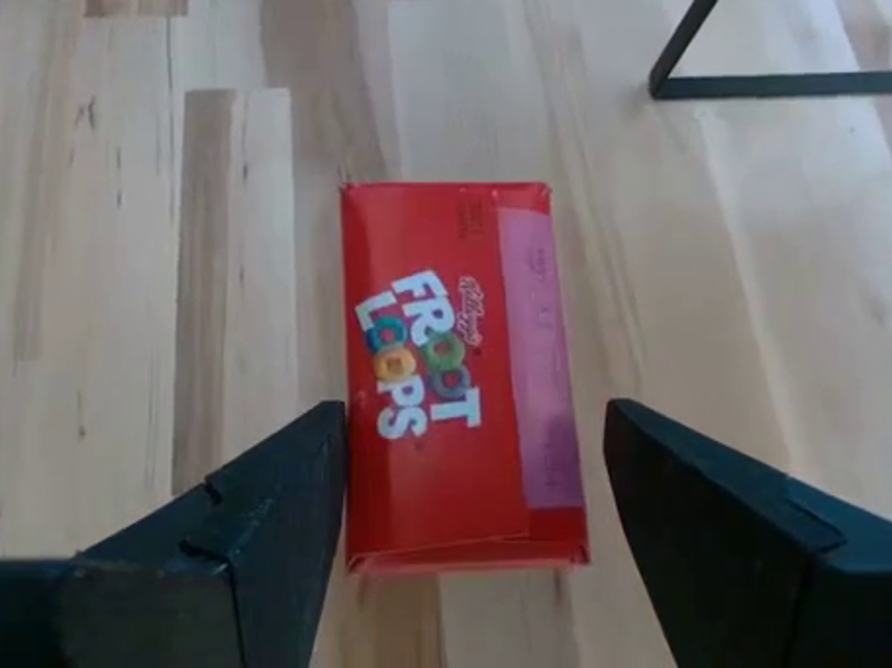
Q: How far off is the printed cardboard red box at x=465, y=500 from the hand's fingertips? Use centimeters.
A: 1.4 centimeters
